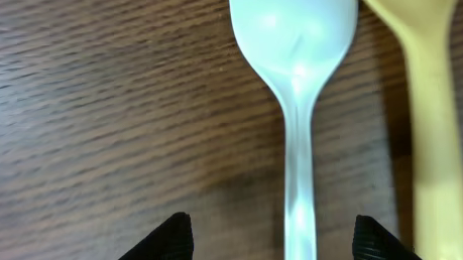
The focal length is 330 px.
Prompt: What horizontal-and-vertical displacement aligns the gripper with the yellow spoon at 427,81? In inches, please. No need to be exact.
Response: 2 inches to the right / 1 inch up

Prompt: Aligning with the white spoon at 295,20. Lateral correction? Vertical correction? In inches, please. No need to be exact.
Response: 0 inches to the right / 2 inches up

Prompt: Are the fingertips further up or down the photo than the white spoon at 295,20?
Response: down

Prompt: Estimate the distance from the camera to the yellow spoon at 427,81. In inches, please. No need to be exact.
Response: 4 inches

